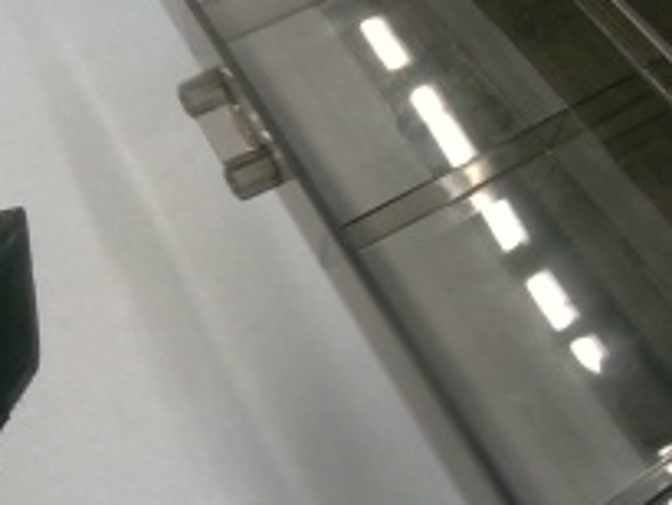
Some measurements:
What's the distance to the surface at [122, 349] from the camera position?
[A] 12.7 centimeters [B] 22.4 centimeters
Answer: [B] 22.4 centimeters
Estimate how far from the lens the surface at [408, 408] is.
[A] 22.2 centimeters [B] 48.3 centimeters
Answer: [A] 22.2 centimeters
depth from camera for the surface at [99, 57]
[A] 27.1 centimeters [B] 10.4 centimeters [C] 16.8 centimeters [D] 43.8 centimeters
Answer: [A] 27.1 centimeters
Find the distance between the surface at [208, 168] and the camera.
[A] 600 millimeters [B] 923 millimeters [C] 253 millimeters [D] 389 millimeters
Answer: [C] 253 millimeters
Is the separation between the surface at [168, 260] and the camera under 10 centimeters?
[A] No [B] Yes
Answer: [A] No
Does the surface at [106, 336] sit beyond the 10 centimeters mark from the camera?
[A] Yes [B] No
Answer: [A] Yes
